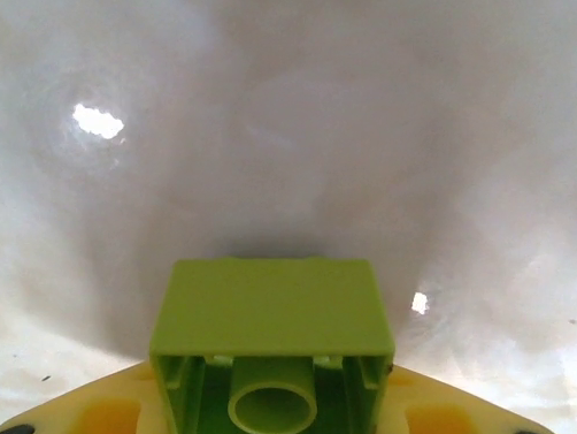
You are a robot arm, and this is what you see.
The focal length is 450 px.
(1) What's the depth to the spot at column 70, row 193 in inches? No need to be exact.
Solution: 3 inches
(2) Of the spot at column 70, row 329 and the spot at column 39, row 74, which has the smaller depth?
Solution: The spot at column 39, row 74
(3) How far away does the spot at column 261, row 391 sit from the point where this was shot in inches? No need to be exact.
Solution: 3 inches
(4) depth from camera for the spot at column 225, row 387
(Unit: inches) No need to be exact.
Solution: 3 inches
(5) How far does the spot at column 39, row 74 sit from the spot at column 70, row 329 in inches? No need to be exact.
Solution: 2 inches
(6) For this image, determine the depth of the spot at column 431, row 258. (Unit: inches) No need to be exact.
Solution: 3 inches
(7) Depth to the spot at column 409, row 379, please. (Unit: inches) No need to be exact.
Solution: 3 inches
(8) Measure the spot at column 409, row 379 to the spot at column 70, row 193, straight line. (Unit: inches) No need to be exact.
Solution: 3 inches
